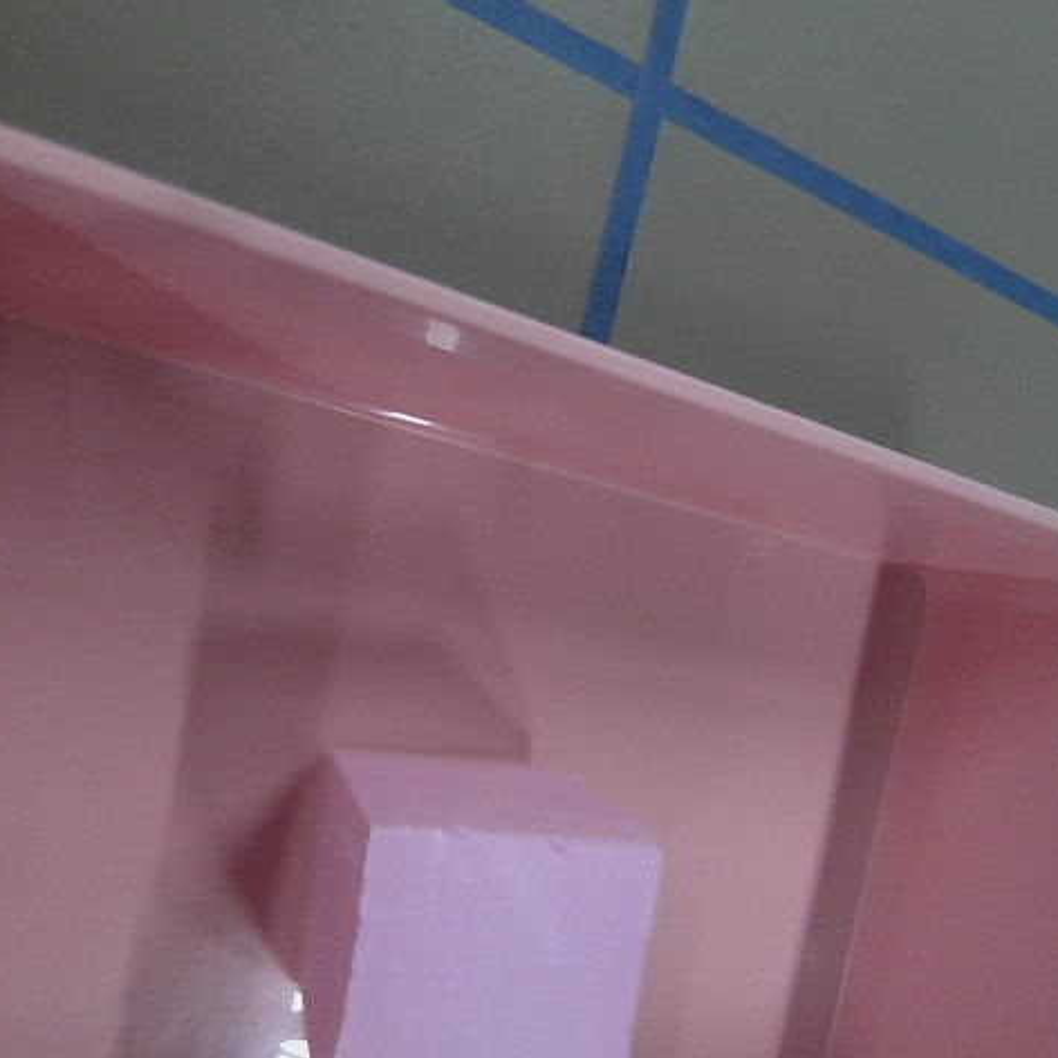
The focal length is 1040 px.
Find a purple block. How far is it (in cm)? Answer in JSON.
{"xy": [476, 897], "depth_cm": 21.2}
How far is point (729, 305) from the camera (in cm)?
30.7
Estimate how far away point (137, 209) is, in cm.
13.5
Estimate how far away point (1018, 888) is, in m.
0.320
